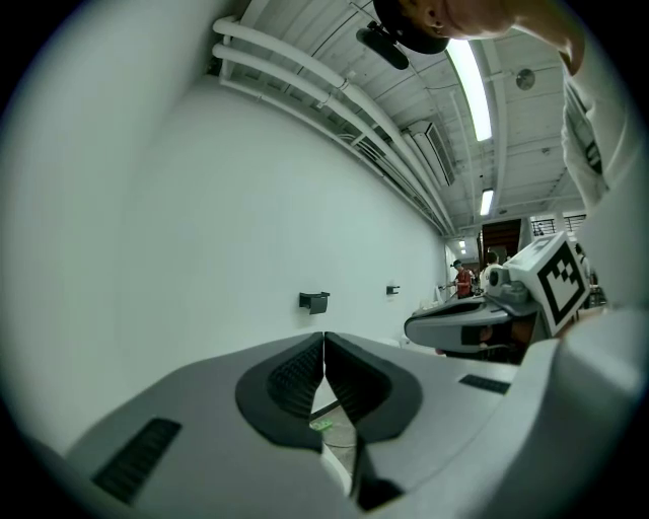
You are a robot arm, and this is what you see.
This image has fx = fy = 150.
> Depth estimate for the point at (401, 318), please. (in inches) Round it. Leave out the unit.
73
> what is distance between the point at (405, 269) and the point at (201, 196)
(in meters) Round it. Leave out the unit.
2.29
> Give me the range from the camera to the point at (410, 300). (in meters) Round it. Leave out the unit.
2.07
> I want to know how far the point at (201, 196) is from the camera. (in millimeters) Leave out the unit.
638
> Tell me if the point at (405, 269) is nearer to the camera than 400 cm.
yes
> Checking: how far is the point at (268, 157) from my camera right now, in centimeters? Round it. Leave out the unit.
89
